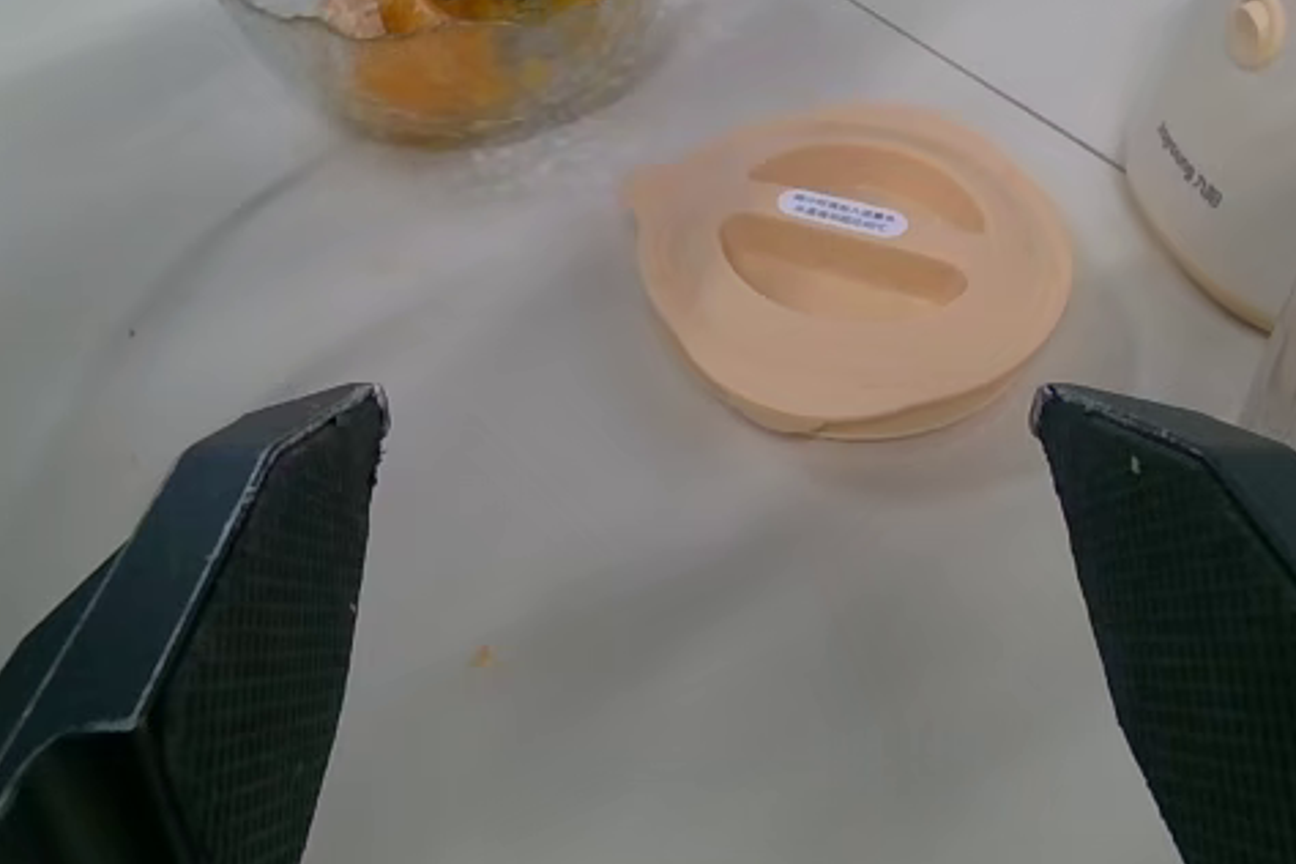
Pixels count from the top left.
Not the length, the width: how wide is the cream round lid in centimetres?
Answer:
12.7 cm.
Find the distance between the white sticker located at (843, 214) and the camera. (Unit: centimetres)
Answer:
32.8 cm.
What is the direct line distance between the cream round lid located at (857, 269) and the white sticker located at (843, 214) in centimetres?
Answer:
1.7 cm.
